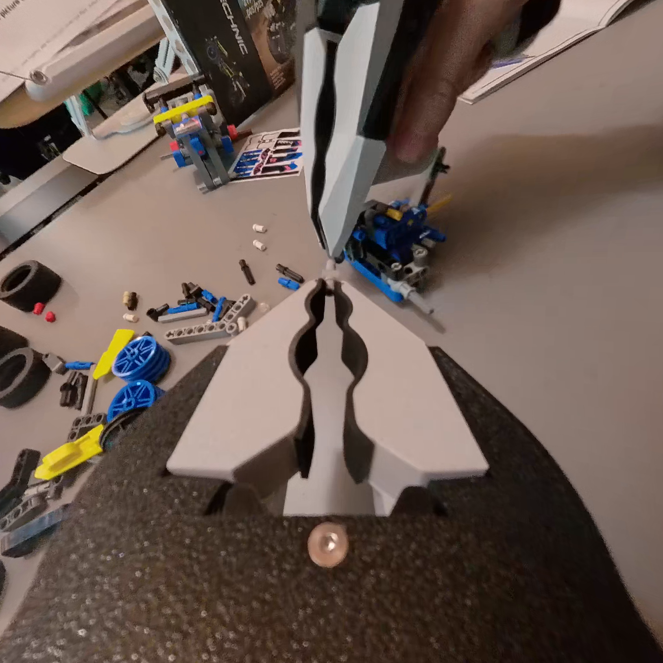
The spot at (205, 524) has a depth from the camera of 0.054m.
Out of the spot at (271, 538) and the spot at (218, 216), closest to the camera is the spot at (271, 538).
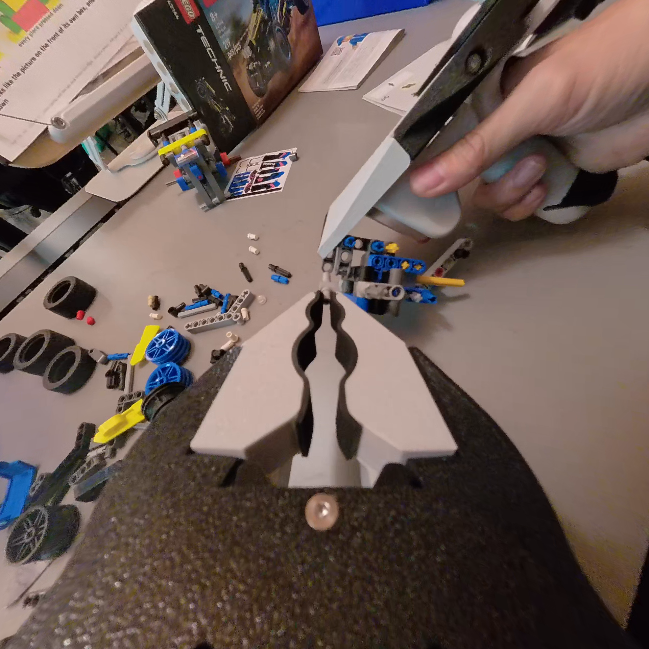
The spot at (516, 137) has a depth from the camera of 0.122m.
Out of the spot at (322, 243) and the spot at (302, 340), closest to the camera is the spot at (302, 340).
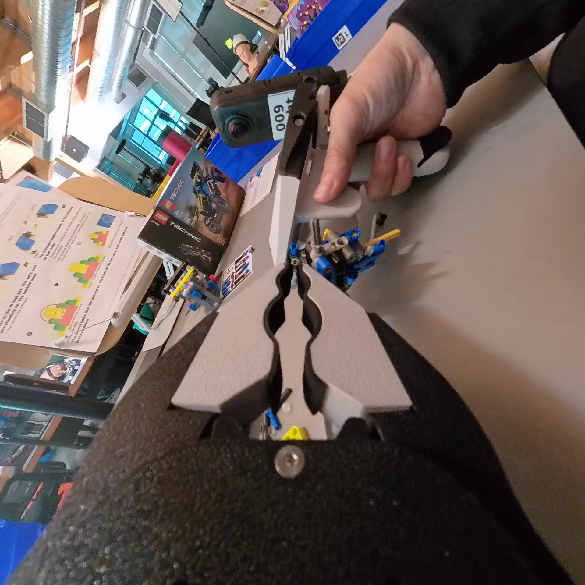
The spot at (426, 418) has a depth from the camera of 0.062m.
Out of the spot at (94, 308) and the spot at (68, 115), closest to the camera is the spot at (94, 308).
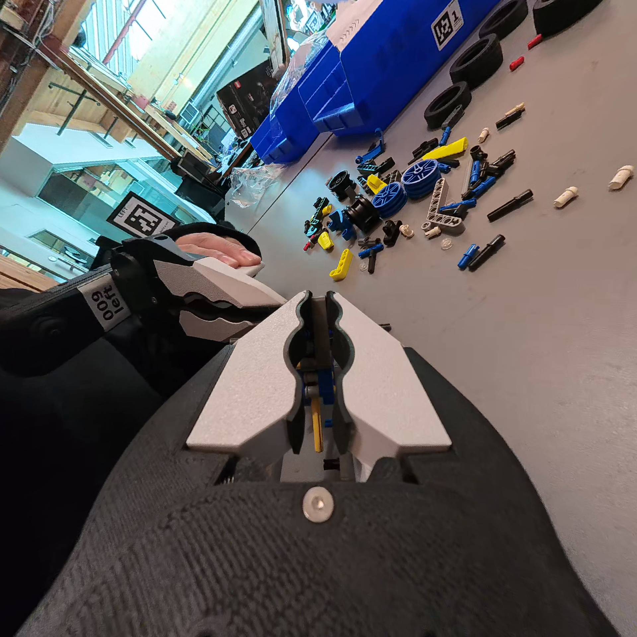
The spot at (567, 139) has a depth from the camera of 0.164m.
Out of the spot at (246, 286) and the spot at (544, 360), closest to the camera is the spot at (544, 360).
